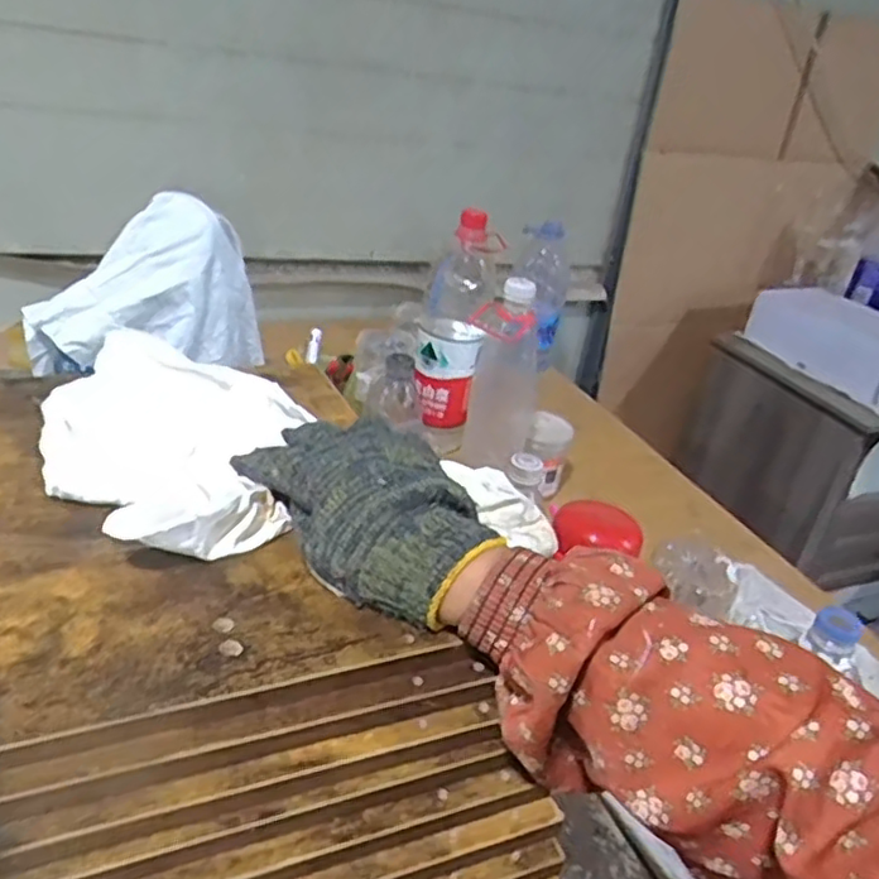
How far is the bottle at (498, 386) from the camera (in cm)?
85.9
